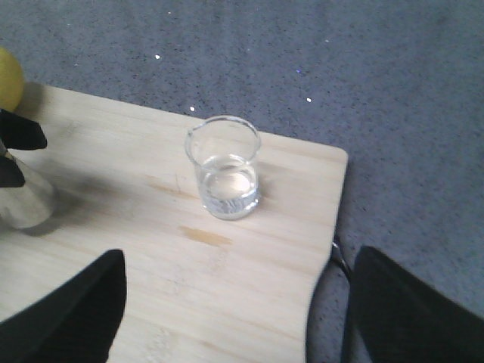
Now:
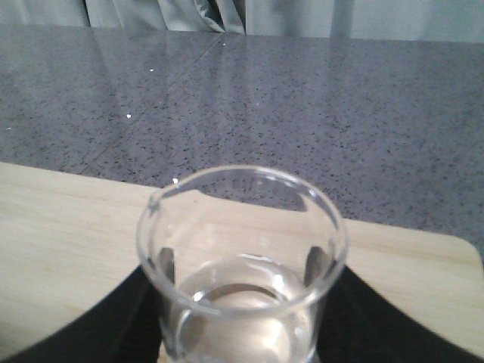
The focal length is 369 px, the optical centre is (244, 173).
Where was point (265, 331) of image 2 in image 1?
[232, 179]
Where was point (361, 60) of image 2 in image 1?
[333, 9]
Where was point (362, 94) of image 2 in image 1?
[325, 44]
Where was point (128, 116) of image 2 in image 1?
[157, 56]
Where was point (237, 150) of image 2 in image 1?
[231, 88]
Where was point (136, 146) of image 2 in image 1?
[165, 82]
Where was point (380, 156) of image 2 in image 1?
[322, 96]
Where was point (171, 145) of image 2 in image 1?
[188, 82]
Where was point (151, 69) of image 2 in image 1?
[169, 12]
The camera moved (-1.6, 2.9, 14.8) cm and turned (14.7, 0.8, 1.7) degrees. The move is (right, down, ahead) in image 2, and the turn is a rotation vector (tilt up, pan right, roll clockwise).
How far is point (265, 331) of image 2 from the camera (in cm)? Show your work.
In image 1: (232, 179)
Lens distortion: small
Corrected for the turn = (232, 179) rotated by (-14.7, -0.8, -1.7) degrees = (228, 277)
Disparity in y = 277 − 331 = -54 px
Pixels from centre = 277 − 173 = 104 px
Depth = (focal length × move down − pixels from centre × move ahead) ÷ disparity = (369 × 2.9 − 104 × 14.8) ÷ (-54) = (1070.1 − 1539.2) ÷ (-54) = -469.1 ÷ (-54) = 8.7 cm
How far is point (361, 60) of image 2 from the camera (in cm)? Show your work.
In image 1: (333, 9)
Lens distortion: small
Corrected for the turn = (333, 9) rotated by (-14.7, -0.8, -1.7) degrees = (318, 111)
Disparity in y = 111 − 60 = 51 px
Pixels from centre = 111 − 173 = -62 px
Depth = (focal length × move down − pixels from centre × move ahead) ÷ disparity = (369 × 2.9 − (-62) × 14.8) ÷ 51 = (1070.1 − (-917.6)) ÷ 51 = 1987.7 ÷ 51 = 39.0 cm
